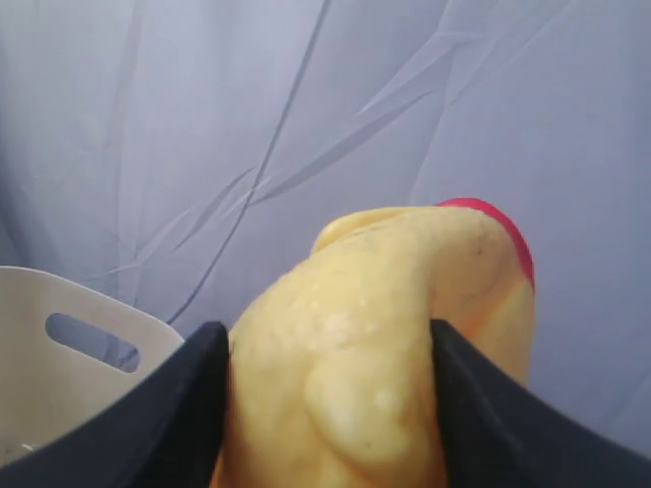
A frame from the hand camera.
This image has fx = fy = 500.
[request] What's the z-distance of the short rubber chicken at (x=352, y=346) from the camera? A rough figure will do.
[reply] Somewhere near 4 inches.
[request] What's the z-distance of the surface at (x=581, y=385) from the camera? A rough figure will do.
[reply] Somewhere near 18 inches.
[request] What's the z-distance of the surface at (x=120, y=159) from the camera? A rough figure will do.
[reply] Somewhere near 21 inches.
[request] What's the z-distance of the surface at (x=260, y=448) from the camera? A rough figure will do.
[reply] Somewhere near 4 inches.
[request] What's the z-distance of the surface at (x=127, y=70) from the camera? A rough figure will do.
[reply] Somewhere near 20 inches.
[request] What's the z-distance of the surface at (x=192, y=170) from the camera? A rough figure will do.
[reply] Somewhere near 20 inches.
